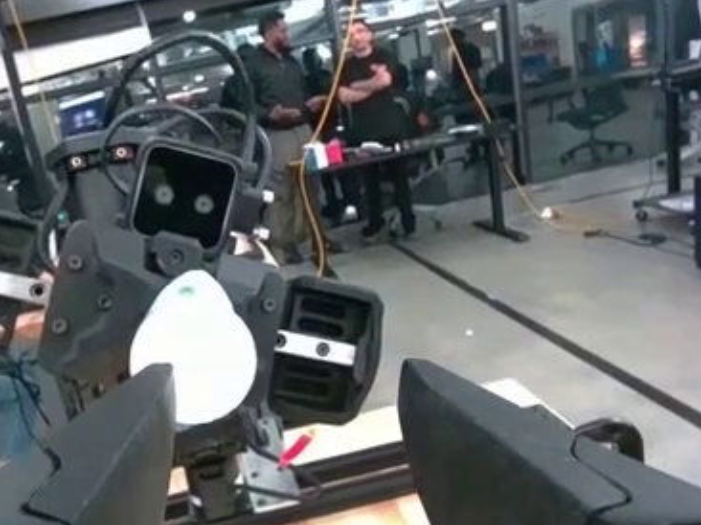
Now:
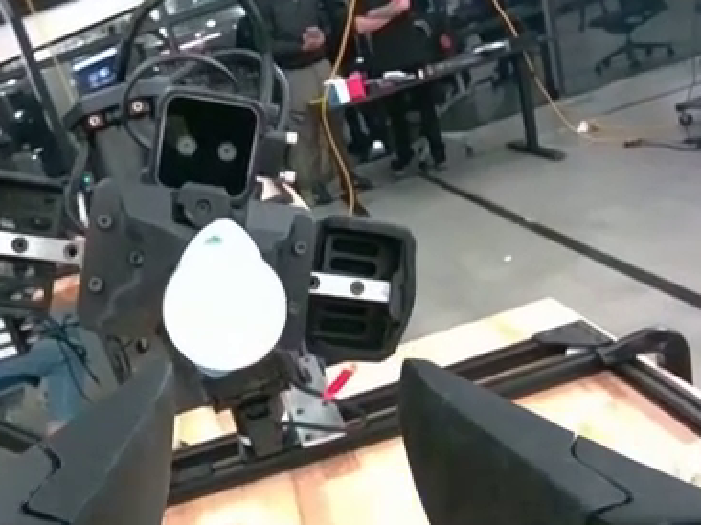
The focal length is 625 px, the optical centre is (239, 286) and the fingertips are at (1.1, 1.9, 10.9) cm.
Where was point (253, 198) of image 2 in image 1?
[226, 252]
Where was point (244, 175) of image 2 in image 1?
[218, 228]
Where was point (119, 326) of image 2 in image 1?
[79, 369]
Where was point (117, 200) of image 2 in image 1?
[90, 242]
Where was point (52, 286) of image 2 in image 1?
[14, 322]
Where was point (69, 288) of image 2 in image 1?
[32, 324]
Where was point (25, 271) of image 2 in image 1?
out of view
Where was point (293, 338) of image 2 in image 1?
[257, 395]
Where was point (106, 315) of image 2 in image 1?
[67, 357]
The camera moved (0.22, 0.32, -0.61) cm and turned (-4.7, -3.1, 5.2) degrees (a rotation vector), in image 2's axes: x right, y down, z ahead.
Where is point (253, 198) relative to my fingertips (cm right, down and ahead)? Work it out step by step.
In image 1: (226, 252)
Lens distortion: small
Corrected for the turn = (226, 252) rotated by (4.7, 3.1, -5.2) degrees = (254, 200)
Disparity in y = 200 − 198 = 2 px, too small to triangulate
Depth ≈ 28.4 cm
Right of the camera = (x − centre x) × depth ÷ focal length = (253 − 239) × 28.4 ÷ 625 = 0.6 cm
Down from the camera = (y − centre y) × depth ÷ focal length = (198 − 286) × 28.4 ÷ 625 = -4.0 cm
From the fingertips = (right, down, depth) − fingertips = (0.6, -4.0, 28.4) − (1.1, 1.9, 10.9) = (-0.5, -5.9, 17.5) cm
Between the fingers? no
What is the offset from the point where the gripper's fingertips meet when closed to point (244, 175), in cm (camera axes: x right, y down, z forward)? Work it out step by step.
In image 1: (218, 228)
Lens distortion: small
Corrected for the turn = (218, 228) rotated by (4.7, 3.1, -5.2) degrees = (244, 177)
Disparity in y = 177 − 175 = 2 px, too small to triangulate
Depth ≈ 28.1 cm
Right of the camera = (x − centre x) × depth ÷ focal length = (244 − 239) × 28.1 ÷ 625 = 0.2 cm
Down from the camera = (y − centre y) × depth ÷ focal length = (175 − 286) × 28.1 ÷ 625 = -5.0 cm
From the fingertips = (right, down, depth) − fingertips = (0.2, -5.0, 28.1) − (1.1, 1.9, 10.9) = (-0.9, -6.9, 17.2) cm
Between the fingers? no
